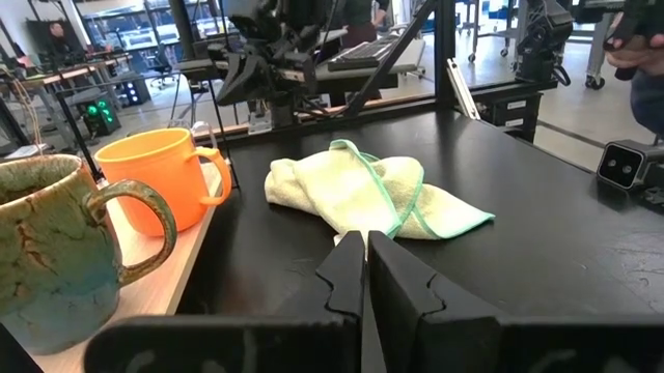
Taking depth into account, pixel (247, 249) and pixel (95, 114) are 4471 mm apart.
Of pixel (562, 214) and pixel (107, 265), the one with the larger depth is pixel (562, 214).
Going straight from pixel (473, 220) to pixel (36, 124) covers 4483 mm.
Taking depth into account, pixel (107, 265) and pixel (517, 127) are 846 mm apart.
The range from the camera to pixel (517, 127) is 798 mm.
From where the picture was taken, pixel (95, 114) is about 3843 mm away.
